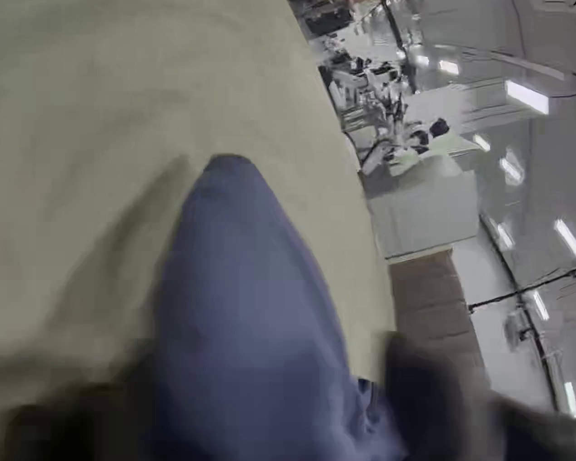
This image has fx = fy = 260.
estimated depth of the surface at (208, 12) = 157 millimeters
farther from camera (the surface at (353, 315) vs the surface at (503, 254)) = The surface at (503, 254)
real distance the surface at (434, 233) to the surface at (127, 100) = 3698 millimeters
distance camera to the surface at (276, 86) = 272 millimeters
